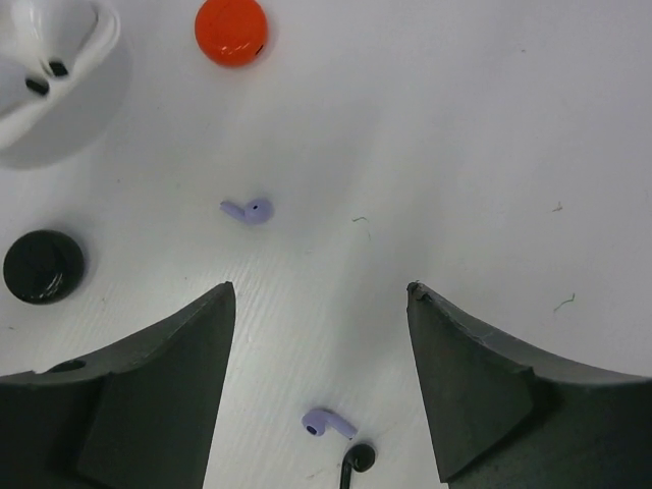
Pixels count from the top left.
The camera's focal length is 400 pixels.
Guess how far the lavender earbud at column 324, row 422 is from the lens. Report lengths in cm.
23.7 centimetres.
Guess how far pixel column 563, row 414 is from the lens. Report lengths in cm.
5.3 centimetres.
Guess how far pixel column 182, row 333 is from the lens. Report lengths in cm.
9.5 centimetres.
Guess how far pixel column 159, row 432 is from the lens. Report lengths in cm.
8.1 centimetres.
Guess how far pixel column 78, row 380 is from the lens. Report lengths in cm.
6.1 centimetres.
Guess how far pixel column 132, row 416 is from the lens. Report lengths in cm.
7.0 centimetres.
